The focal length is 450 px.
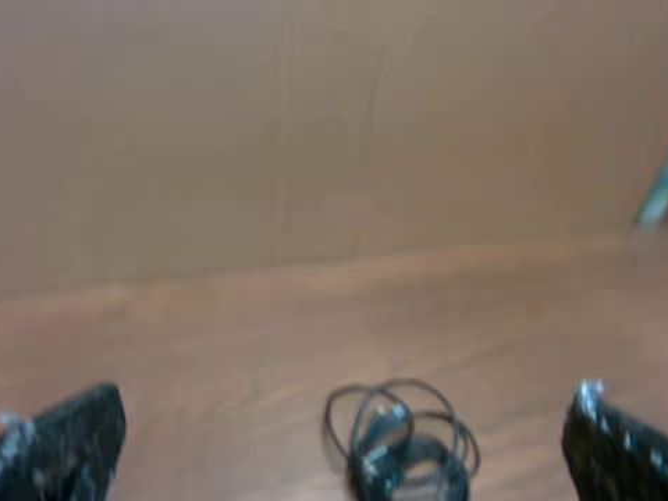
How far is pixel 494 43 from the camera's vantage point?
0.61 metres

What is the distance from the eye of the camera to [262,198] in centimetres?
63.3

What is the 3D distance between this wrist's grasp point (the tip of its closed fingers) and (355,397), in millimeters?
443

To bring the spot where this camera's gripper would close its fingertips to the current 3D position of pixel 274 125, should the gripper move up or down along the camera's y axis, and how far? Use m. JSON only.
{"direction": "up", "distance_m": 0.192}

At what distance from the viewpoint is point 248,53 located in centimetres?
51.6

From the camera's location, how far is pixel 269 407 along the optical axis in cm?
49.9

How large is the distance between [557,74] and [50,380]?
0.80m

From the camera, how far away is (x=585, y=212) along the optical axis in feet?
2.95

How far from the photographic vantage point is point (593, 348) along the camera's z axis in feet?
1.98

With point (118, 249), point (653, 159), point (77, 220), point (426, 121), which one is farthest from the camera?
point (653, 159)

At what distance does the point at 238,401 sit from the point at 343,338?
154mm

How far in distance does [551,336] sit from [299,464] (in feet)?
1.27

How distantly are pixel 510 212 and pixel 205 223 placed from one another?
0.54 m

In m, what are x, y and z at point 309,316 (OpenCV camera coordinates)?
(-0.032, 0.089, 0.613)

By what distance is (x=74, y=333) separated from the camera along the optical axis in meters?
0.56

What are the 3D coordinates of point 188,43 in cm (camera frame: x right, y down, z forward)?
(-15.6, -22.2, 49.0)

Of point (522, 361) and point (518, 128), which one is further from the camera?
point (518, 128)

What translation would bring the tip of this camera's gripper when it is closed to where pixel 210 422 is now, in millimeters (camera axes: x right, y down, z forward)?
(-132, 147, 384)

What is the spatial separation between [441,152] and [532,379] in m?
0.35

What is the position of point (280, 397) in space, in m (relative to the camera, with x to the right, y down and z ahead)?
(-0.060, 0.165, 0.510)

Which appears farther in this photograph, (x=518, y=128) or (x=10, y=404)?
(x=518, y=128)

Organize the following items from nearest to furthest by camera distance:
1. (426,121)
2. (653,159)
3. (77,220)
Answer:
(77,220) < (426,121) < (653,159)

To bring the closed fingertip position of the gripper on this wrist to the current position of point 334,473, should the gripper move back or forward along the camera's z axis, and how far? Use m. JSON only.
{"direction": "forward", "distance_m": 0.349}

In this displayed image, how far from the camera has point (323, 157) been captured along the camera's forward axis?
0.63m

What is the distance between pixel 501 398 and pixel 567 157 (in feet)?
1.62

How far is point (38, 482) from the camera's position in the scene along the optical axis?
2.86 inches

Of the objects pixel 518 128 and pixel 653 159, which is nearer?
pixel 518 128
